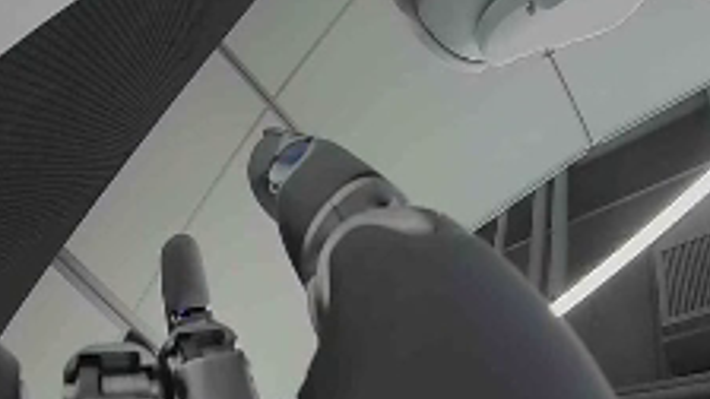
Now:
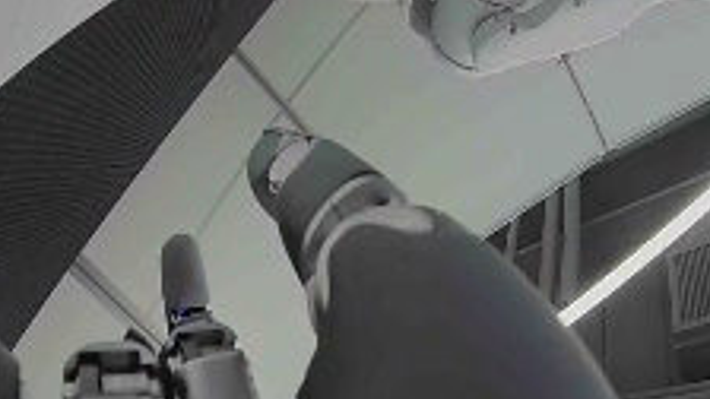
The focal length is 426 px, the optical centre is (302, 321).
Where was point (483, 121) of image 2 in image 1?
[468, 116]
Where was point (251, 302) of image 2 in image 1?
[237, 297]
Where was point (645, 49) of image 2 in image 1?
[630, 43]
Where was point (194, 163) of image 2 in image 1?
[180, 157]
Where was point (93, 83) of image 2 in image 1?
[69, 76]
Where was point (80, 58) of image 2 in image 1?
[55, 51]
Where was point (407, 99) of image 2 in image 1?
[392, 94]
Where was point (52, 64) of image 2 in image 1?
[26, 57]
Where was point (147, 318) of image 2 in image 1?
[133, 313]
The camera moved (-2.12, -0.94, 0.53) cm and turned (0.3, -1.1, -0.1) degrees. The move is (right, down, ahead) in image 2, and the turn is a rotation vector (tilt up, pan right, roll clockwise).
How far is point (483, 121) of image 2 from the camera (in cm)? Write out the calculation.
Match in image 1: (468, 116)
Lens distortion: too large to triangulate
Estimated depth ≈ 124.8 cm
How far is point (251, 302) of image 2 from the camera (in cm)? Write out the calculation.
Match in image 1: (237, 297)
Lens distortion: small
Corrected for the turn = (237, 297) rotated by (-0.3, 1.1, 0.1) degrees = (245, 299)
Shift in x = 245 - 251 = -6 px, too small to triangulate
Estimated depth ≈ 132.9 cm
